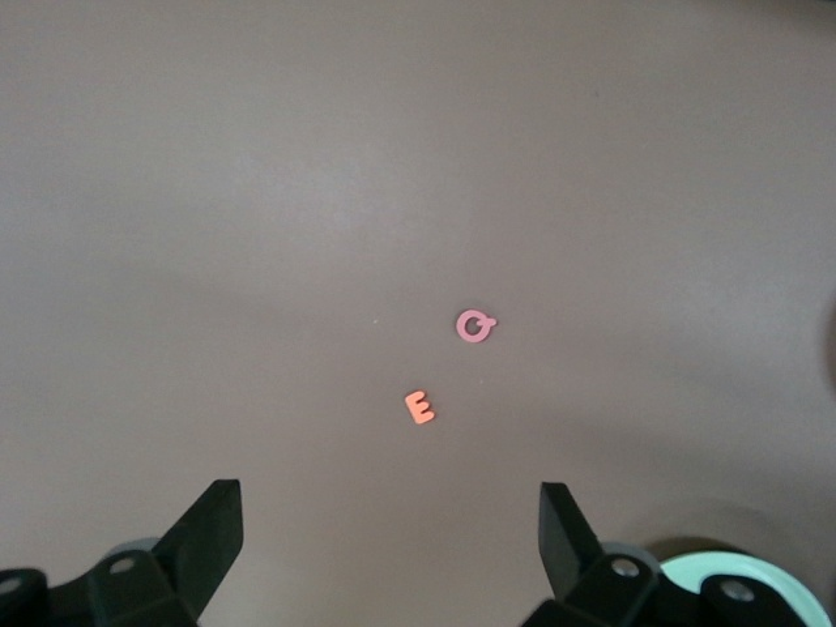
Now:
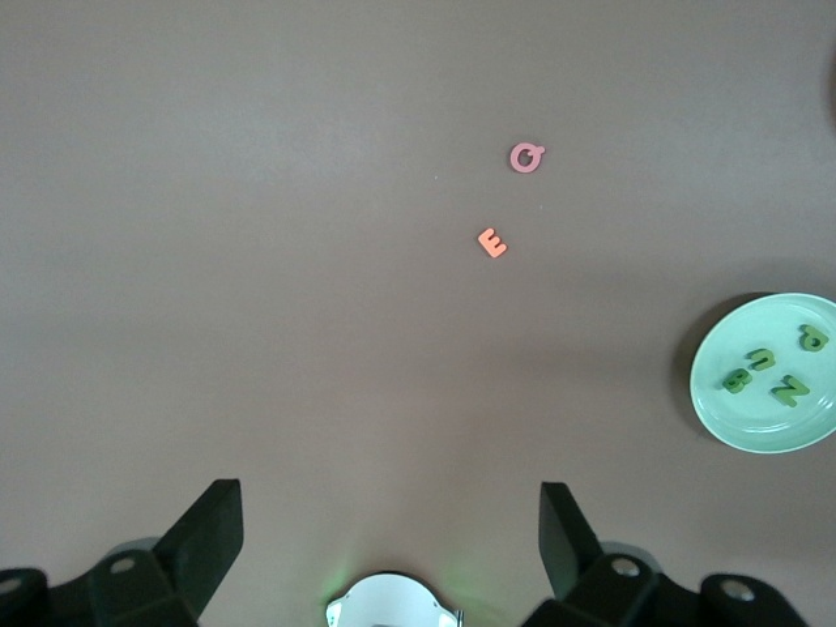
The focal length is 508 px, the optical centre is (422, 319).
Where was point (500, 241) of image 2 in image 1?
[429, 407]
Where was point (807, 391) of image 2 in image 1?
out of view
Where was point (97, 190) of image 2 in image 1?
[36, 247]
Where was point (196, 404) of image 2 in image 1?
[77, 490]
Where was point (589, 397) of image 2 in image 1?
[496, 606]
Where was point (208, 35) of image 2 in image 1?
[179, 126]
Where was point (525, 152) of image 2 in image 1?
[474, 320]
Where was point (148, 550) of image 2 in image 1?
on the gripper
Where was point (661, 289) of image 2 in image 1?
[600, 507]
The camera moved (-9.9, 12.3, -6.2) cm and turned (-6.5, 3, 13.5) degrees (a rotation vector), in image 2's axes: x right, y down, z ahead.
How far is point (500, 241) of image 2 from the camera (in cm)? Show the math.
Same point in image 1: (429, 407)
Lens distortion: small
Without the rotation = (429, 407) rotated by (6.5, -3, -13.5) degrees = (416, 348)
Shift in y = 348 - 241 = 107 px
Pixels from centre = 348 - 319 = 29 px
Depth = (focal length · move down - pixels from centre · move ahead) / shift = (508 · 12.3 - 29 · (-6.2)) / 107 = (6248.4 - (-179.8)) / 107 = 6428.2 / 107 = 60.1 cm
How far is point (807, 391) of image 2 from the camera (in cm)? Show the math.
Same point in image 1: out of view, so can't triangulate
Depth ≈ 60.5 cm
